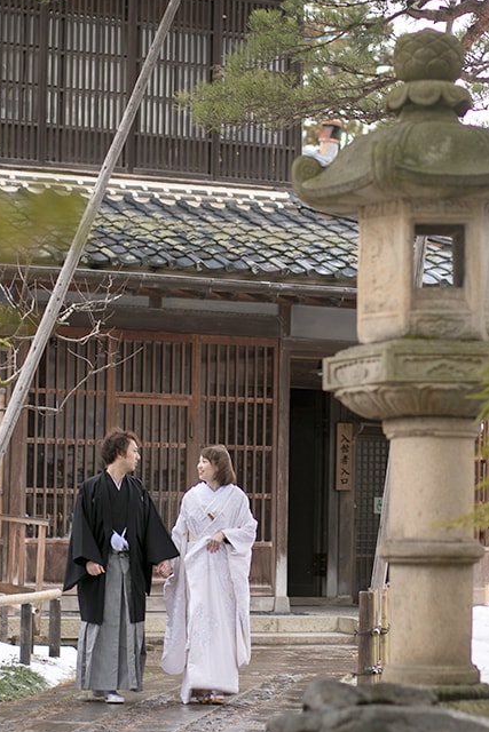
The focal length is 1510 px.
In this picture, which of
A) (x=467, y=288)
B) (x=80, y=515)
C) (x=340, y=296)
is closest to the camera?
(x=467, y=288)

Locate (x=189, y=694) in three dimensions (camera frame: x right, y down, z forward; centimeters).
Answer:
(-35, 211, 972)

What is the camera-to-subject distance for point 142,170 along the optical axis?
601 inches

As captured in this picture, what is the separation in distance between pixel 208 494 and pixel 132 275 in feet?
12.3

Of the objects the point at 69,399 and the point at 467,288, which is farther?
the point at 69,399

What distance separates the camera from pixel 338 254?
14406 millimetres

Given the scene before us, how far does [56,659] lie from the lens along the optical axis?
11.8m

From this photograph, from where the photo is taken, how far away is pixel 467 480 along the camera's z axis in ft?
20.1

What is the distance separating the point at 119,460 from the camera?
9.88 meters

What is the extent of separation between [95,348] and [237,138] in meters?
2.82

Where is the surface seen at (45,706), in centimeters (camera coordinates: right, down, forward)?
(-123, 210, 936)

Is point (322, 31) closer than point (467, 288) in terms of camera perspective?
No

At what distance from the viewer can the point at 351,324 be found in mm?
15457

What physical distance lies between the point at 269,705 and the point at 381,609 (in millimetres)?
989

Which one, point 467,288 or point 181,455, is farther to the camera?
point 181,455

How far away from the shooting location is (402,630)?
240 inches

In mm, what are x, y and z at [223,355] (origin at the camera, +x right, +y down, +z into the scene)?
(-203, -107, 14936)

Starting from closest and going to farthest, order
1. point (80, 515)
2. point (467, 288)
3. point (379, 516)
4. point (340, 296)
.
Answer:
point (467, 288) → point (80, 515) → point (340, 296) → point (379, 516)

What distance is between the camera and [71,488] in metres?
14.2

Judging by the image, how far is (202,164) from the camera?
15.5 meters

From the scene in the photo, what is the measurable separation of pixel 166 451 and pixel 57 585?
1.67 meters

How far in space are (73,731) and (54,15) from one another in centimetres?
882

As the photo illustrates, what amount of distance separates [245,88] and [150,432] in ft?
14.9
